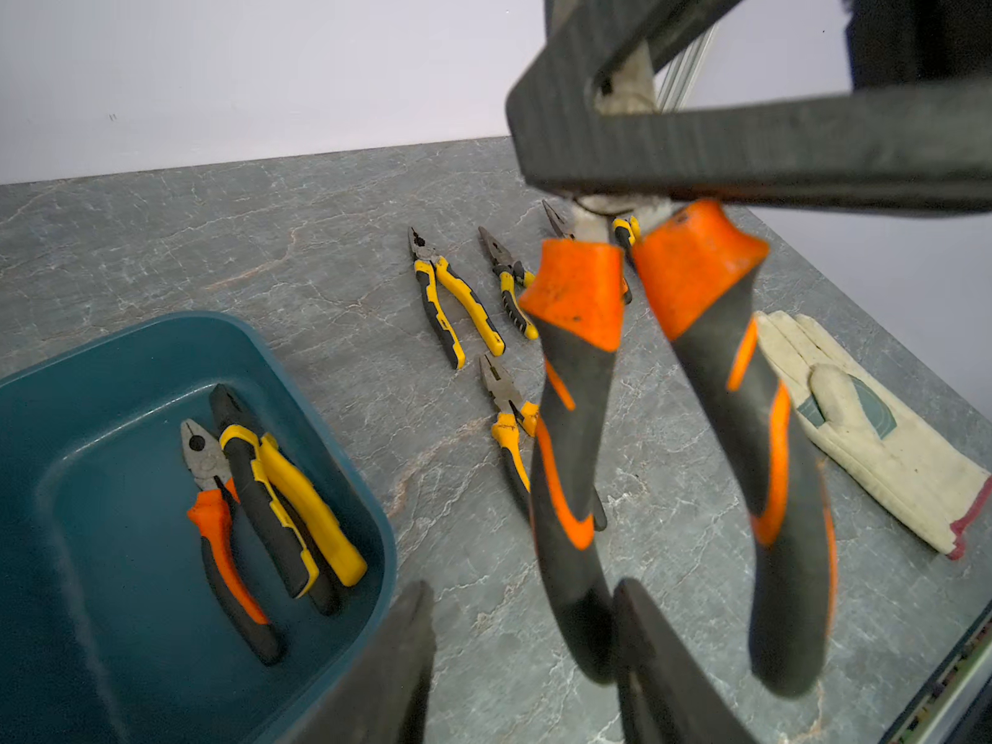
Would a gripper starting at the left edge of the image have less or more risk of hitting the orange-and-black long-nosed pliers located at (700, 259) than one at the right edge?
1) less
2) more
1) less
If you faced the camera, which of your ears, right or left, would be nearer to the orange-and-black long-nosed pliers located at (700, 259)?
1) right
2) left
2) left
